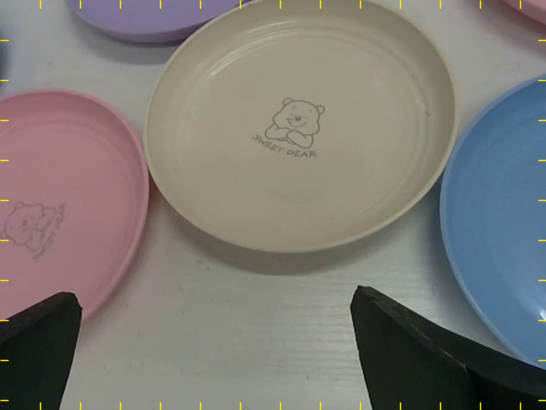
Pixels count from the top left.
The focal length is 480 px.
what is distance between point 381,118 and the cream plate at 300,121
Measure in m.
Somewhere around 0.053 metres.
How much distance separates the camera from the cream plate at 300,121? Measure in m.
About 0.333 metres.
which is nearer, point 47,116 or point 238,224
Point 238,224 sits closer.
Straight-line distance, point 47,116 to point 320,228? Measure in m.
Around 0.231 metres.
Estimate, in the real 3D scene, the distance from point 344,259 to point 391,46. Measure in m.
Around 0.163 metres, point to point.
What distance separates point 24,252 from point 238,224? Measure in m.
Best guess: 0.151 metres.
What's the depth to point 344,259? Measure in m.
0.287 metres or so.
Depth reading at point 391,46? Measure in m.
It's 0.351 metres away.
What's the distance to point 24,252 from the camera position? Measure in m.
Depth: 0.314 metres.
